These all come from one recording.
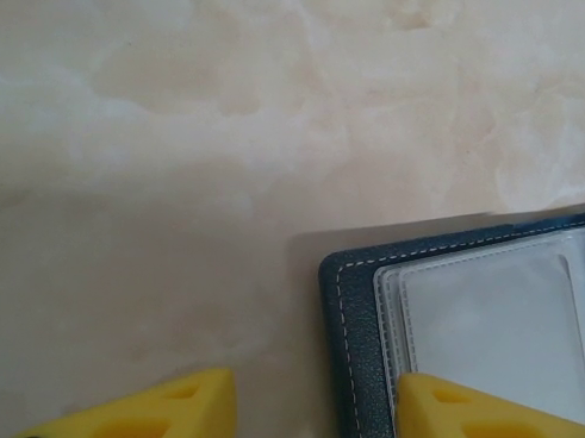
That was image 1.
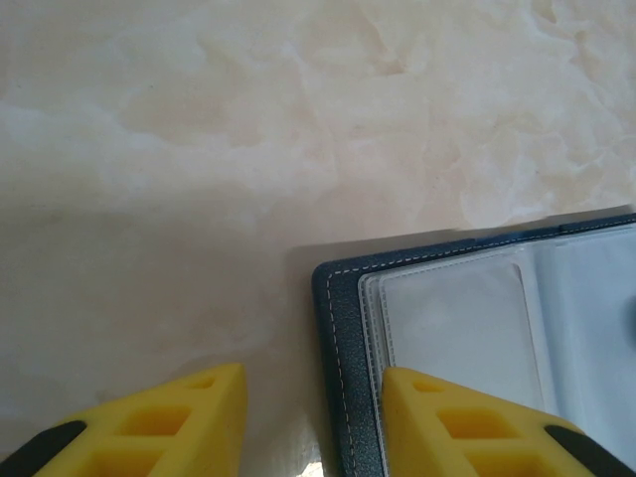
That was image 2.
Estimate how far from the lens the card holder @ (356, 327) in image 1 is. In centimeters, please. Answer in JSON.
{"result_cm": 10.4}
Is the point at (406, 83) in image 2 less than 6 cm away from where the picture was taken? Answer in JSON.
{"result": false}
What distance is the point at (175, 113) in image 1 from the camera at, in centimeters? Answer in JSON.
{"result_cm": 10.3}
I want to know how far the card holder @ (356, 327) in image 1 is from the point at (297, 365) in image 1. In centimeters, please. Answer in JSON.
{"result_cm": 1.6}
